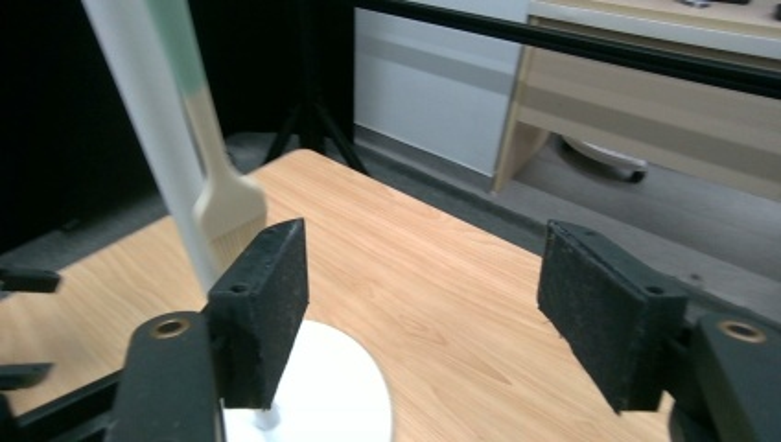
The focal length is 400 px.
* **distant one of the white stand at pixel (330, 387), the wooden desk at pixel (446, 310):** the wooden desk
